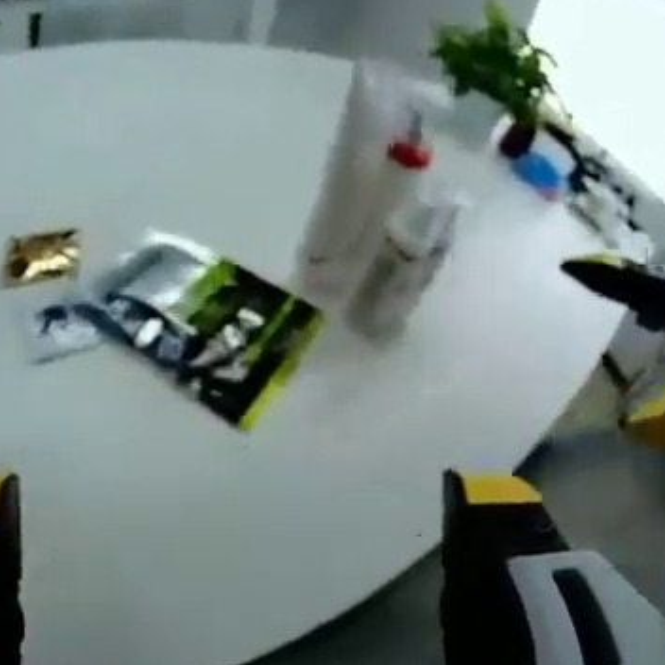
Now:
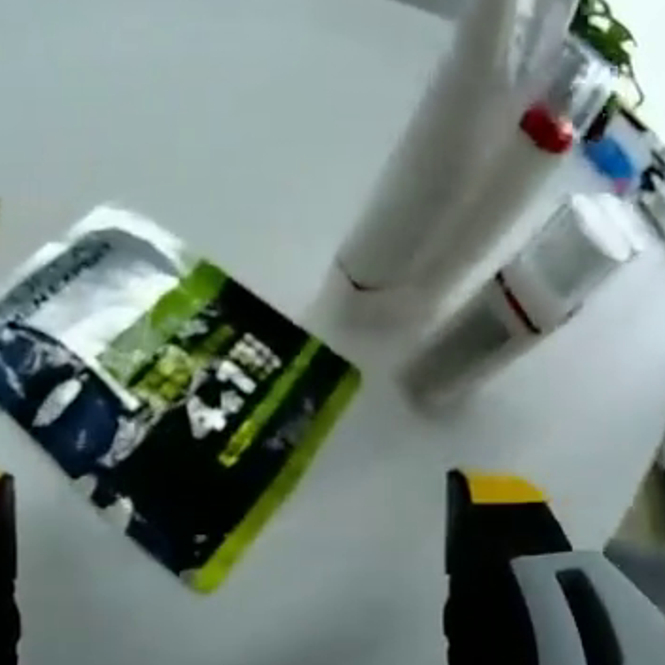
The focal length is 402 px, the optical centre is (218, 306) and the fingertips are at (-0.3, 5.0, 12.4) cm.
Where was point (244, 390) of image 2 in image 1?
[255, 323]
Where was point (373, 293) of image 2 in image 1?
[323, 264]
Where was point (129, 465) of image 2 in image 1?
[195, 362]
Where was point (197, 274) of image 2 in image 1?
[220, 265]
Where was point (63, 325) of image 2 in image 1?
[144, 293]
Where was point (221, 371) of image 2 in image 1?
[240, 313]
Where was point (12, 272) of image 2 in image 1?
[103, 268]
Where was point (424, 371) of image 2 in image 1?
[360, 302]
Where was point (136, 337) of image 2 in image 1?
[187, 299]
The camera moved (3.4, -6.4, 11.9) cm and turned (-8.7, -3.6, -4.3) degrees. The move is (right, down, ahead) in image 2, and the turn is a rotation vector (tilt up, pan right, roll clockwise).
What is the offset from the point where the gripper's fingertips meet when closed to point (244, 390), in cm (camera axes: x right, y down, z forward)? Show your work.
In image 1: (255, 323)
Lens distortion: small
Corrected for the turn = (255, 323) rotated by (8.7, 3.6, 4.3) degrees = (282, 265)
Parallax in y = 265 - 390 = -125 px
Pixels from centre = 265 - 306 = -41 px
Depth = (focal length * move down - pixels from centre * move ahead) / parallax = (402 * (-6.4) - (-41) * 11.9) / (-125) = (-2572.8 - (-487.9)) / (-125) = -2084.9 / (-125) = 16.7 cm
Right of the camera = (x - centre x) * depth / focal length = (244 - 218) * 16.7 / 402 = 1.1 cm
Down from the camera = (y - centre y) * depth / focal length = (390 - 306) * 16.7 / 402 = 3.5 cm
Offset = (right, down, depth) - fingertips = (1.1, 3.5, 16.7) - (-0.3, 5.0, 12.4) = (1.4, -1.5, 4.3) cm
Between the fingers? no
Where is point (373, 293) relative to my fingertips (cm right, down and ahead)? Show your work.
In image 1: (323, 264)
Lens distortion: small
Corrected for the turn = (323, 264) rotated by (8.7, 3.6, 4.3) degrees = (359, 209)
Parallax in y = 209 - 293 = -84 px
Pixels from centre = 209 - 306 = -97 px
Depth = (focal length * move down - pixels from centre * move ahead) / parallax = (402 * (-6.4) - (-97) * 11.9) / (-84) = (-2572.8 - (-1154.3)) / (-84) = -1418.5 / (-84) = 16.9 cm
Right of the camera ~ 6.9 cm
Down from the camera ~ -0.5 cm
Offset = (right, down, depth) - fingertips = (6.9, -0.5, 16.9) - (-0.3, 5.0, 12.4) = (7.2, -5.5, 4.5) cm
Between the fingers? no
